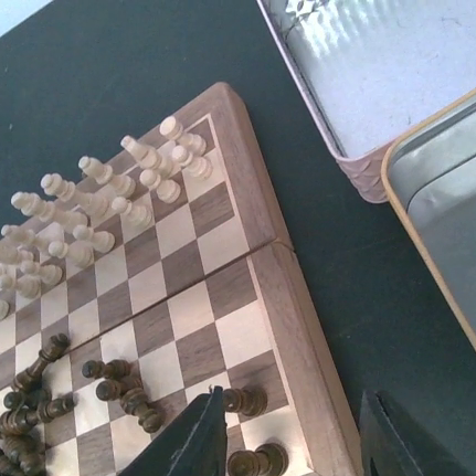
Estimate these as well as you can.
What's the fingertip-to-target distance if the target is the dark pawn at pixel (x=266, y=463)?

12 cm.

How far is the small chequered wooden chessboard at pixel (x=198, y=297) beyond where the jaws currently end, along the gripper axis?

16 cm.

What lateral offset do the fingertips have to make up to be aligned with the small chequered wooden chessboard at pixel (x=198, y=297)?

Left by 6 cm.

